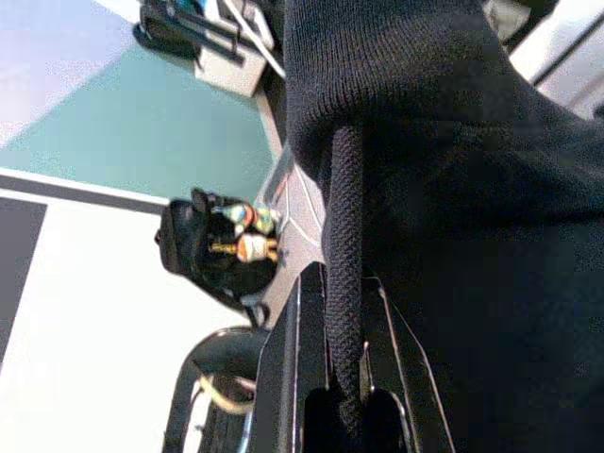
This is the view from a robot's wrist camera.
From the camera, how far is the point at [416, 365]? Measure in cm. 6.6 centimeters.
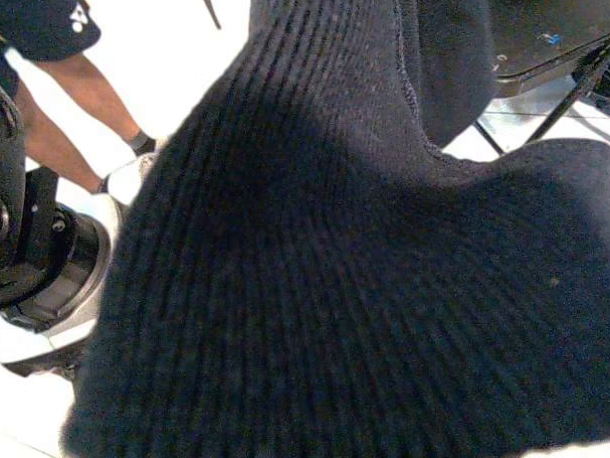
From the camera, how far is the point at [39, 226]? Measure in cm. 20.7 centimeters.
